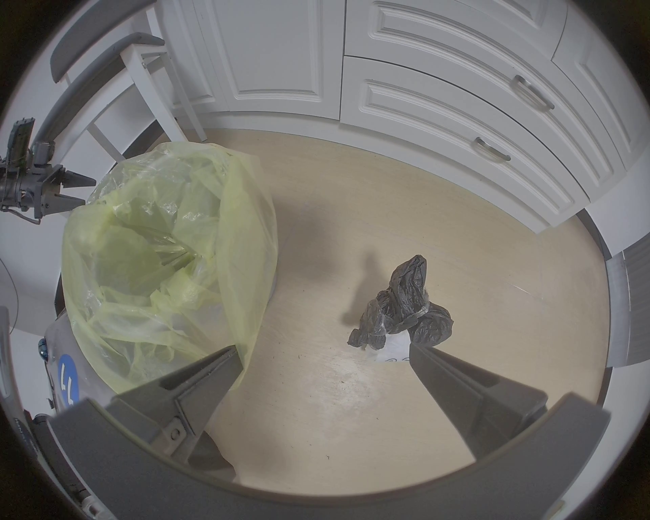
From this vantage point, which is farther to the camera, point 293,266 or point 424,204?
point 424,204

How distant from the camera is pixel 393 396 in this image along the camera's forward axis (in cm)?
27.6

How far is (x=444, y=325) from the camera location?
0.176 m

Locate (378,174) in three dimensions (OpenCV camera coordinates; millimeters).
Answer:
(148, -235, 444)

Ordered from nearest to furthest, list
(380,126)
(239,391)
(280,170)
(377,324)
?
1. (377,324)
2. (239,391)
3. (380,126)
4. (280,170)

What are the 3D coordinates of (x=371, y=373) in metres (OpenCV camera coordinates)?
(0.089, 0.214, 0.293)

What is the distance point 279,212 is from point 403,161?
0.391 meters

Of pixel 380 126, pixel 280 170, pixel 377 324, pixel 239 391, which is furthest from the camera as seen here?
pixel 280 170

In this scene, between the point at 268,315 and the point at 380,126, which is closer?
the point at 268,315

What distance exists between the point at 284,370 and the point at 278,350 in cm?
4.0

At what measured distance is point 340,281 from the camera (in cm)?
35.2

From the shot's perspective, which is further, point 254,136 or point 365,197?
point 254,136

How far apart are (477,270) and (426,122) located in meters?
0.382

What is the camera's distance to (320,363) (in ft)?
0.988

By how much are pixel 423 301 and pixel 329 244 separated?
0.231 m

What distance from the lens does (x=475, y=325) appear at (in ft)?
1.027

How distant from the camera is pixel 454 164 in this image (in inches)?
14.87

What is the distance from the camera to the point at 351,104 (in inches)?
13.68

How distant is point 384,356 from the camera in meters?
0.262

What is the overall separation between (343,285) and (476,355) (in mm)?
354

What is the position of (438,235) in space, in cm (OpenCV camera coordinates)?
(27.9, -6.2, 38.4)

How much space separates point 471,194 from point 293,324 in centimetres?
62.2

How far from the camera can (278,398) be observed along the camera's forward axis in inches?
10.92
